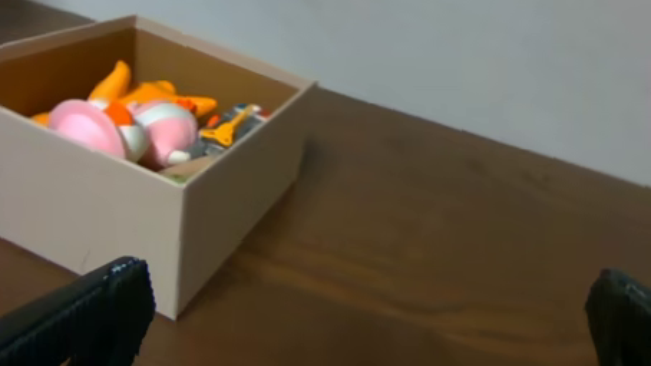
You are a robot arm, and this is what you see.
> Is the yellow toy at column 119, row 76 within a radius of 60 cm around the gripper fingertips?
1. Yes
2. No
1. Yes
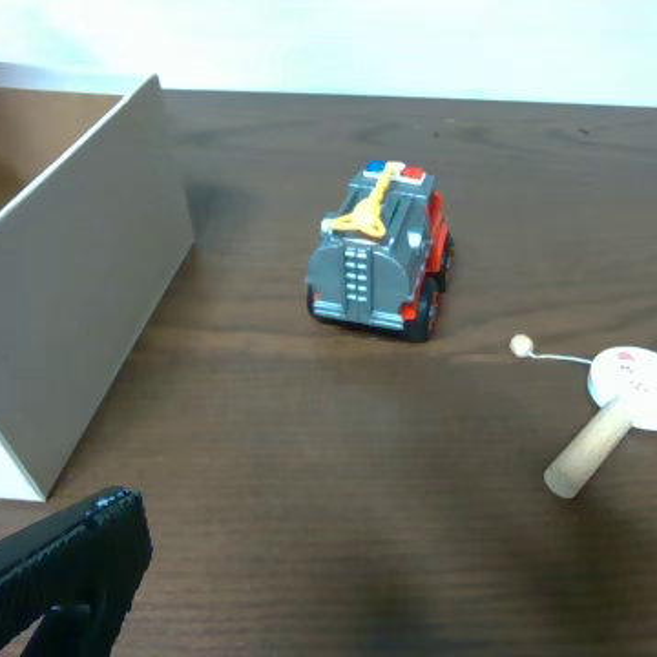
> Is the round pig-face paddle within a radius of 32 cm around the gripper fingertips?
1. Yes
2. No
1. Yes
